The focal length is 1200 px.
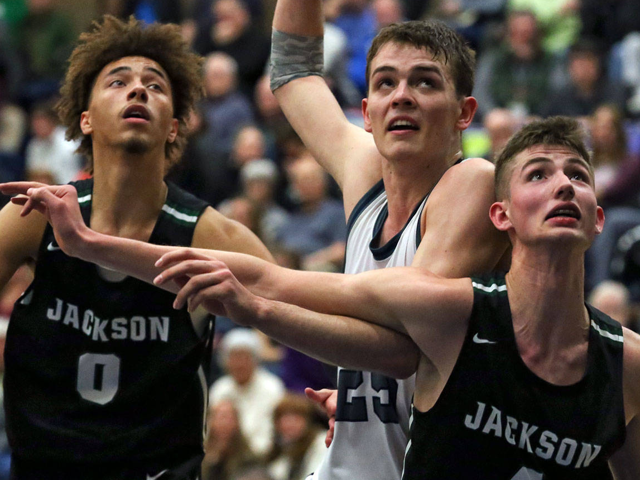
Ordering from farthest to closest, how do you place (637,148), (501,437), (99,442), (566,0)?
(566,0) → (637,148) → (99,442) → (501,437)

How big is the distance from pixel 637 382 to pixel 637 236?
606 cm

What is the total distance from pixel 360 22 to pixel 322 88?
8.86 meters

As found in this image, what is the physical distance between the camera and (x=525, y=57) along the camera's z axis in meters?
12.7

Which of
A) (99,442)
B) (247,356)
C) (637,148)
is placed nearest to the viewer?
(99,442)

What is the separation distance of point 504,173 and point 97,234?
1.50 metres

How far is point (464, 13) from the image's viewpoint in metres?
14.5

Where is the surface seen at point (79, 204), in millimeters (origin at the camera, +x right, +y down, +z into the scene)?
(-1062, -159, 5307)

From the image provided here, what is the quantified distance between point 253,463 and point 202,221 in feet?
12.4

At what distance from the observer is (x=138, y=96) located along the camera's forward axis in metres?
5.41

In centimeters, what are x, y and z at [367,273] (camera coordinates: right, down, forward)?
(17, 12, 432)

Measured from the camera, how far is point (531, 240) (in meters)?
4.19

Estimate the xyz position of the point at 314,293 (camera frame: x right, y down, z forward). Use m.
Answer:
(-0.02, 0.19, 4.33)

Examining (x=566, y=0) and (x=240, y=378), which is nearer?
(x=240, y=378)

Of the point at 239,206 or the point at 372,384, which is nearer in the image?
the point at 372,384

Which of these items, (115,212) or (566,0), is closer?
(115,212)

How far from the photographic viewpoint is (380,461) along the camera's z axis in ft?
15.2

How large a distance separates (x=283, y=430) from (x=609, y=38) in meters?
6.94

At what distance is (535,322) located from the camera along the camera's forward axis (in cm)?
420

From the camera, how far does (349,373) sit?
476cm

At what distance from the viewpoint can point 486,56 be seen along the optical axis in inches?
519

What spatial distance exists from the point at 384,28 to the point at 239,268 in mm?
1278

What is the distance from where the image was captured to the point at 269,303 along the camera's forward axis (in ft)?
13.7
